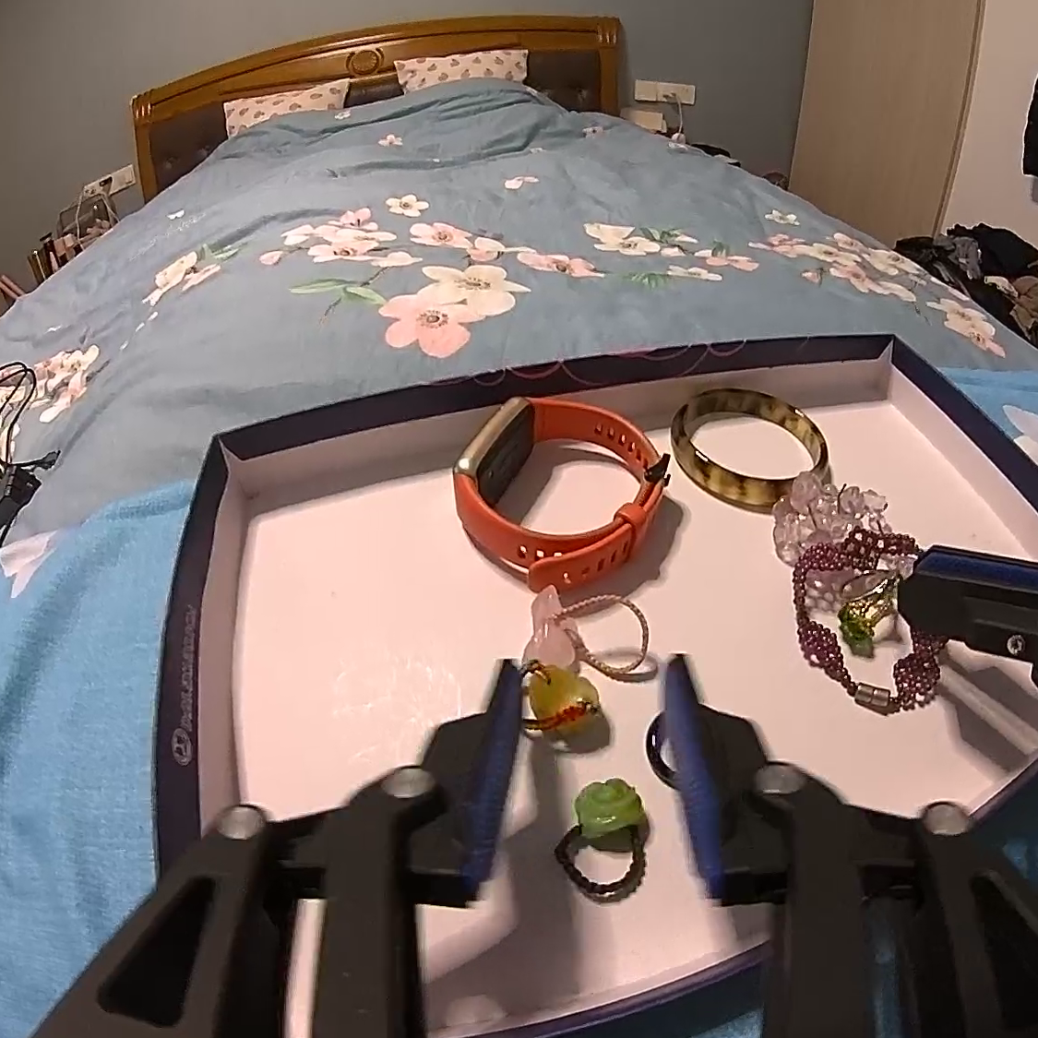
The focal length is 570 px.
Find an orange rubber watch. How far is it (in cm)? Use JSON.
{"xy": [567, 560], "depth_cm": 15.4}
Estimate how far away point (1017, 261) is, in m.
1.103
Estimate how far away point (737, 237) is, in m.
0.716
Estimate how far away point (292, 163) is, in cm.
95.6
